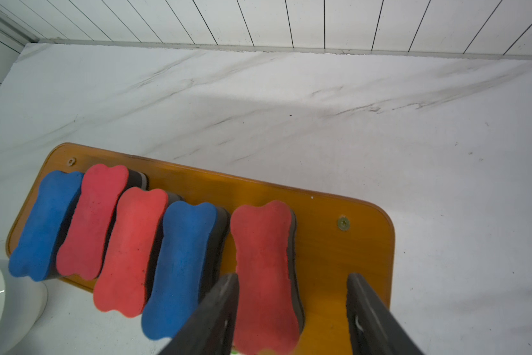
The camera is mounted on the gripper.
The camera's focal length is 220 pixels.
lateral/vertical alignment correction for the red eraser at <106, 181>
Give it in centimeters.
13.5 cm left, then 0.7 cm up
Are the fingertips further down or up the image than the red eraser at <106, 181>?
down
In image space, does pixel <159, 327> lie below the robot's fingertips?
yes
